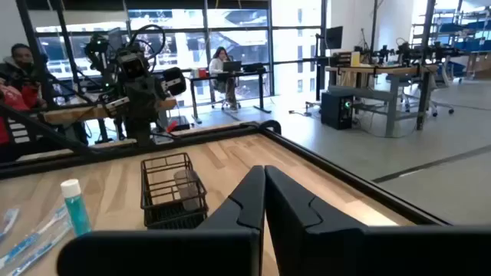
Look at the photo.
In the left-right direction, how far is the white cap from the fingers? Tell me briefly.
262 mm to the left or so.
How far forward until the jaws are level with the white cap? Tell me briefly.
Close to 215 mm.
